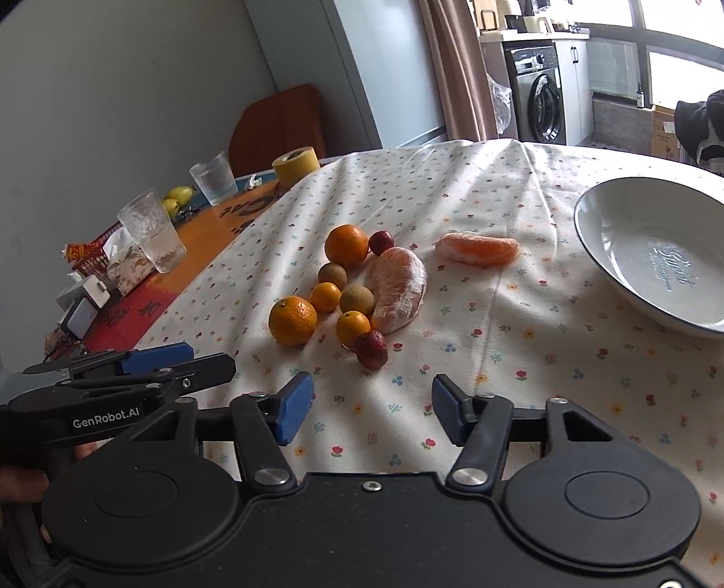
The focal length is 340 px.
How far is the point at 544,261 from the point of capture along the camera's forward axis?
0.26 m

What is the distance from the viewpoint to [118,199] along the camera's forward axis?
38.01 inches

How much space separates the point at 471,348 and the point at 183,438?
0.19m

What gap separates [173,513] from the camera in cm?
4.0

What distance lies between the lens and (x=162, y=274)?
1.581 feet

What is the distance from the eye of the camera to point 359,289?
0.27 metres

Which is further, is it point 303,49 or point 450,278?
point 303,49

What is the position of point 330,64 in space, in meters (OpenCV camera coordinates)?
(-0.137, -0.759, 0.898)

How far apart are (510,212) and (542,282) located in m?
0.11

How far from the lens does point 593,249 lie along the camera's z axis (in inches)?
8.37

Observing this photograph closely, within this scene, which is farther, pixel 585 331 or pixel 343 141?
pixel 343 141

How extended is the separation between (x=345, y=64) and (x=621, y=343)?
104.8 cm

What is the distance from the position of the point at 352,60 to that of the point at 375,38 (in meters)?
0.12

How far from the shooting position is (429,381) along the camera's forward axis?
21.3cm

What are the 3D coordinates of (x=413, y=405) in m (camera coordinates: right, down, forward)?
(0.026, 0.066, 0.202)

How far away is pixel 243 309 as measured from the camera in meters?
0.33

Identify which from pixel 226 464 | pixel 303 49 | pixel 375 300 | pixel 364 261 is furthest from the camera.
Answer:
pixel 303 49
